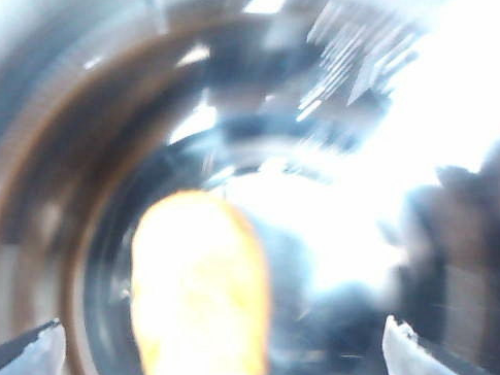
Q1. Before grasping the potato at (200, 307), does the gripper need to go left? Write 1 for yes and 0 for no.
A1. 1

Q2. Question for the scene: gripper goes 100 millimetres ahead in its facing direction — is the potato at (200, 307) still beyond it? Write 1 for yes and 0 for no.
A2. 0

